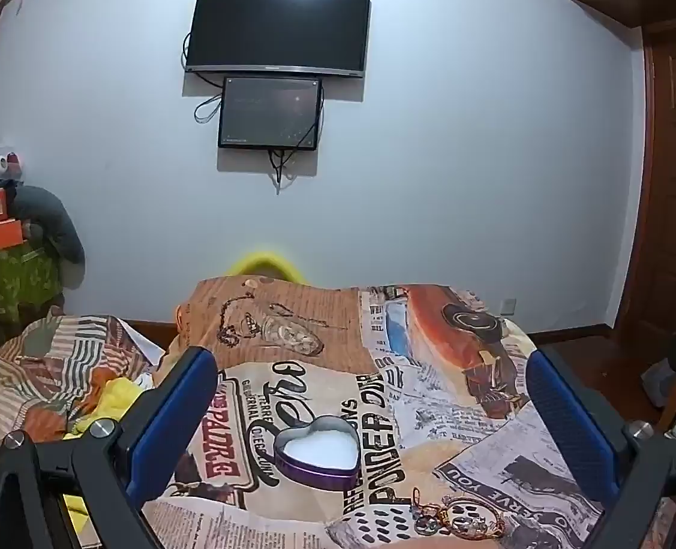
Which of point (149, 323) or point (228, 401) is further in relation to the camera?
point (149, 323)

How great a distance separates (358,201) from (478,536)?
1.399 meters

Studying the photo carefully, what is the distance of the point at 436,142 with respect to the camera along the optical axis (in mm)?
1496

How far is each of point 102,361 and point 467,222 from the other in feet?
5.088

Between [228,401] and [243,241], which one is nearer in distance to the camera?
[228,401]

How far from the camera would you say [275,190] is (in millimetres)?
1481

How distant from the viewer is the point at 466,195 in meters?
1.584

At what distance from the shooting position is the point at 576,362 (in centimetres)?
167.6

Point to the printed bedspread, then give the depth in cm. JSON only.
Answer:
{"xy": [490, 458], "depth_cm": 39.3}

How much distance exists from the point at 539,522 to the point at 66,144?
195.3 centimetres

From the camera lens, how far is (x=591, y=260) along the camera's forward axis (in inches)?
70.63

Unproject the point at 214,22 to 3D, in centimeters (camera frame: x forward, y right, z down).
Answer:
(116.5, -52.4, -98.9)

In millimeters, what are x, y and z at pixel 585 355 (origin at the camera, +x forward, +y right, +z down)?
(1722, 1391, 496)

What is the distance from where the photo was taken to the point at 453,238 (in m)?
1.640

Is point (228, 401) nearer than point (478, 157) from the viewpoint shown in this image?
Yes

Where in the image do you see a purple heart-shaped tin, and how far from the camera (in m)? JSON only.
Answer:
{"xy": [318, 452], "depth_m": 0.390}

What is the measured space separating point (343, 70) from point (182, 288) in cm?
115.1

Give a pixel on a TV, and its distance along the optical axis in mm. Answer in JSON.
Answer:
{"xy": [281, 27], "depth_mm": 1207}

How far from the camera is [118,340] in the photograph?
912mm

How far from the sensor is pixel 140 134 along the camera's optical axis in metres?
1.332
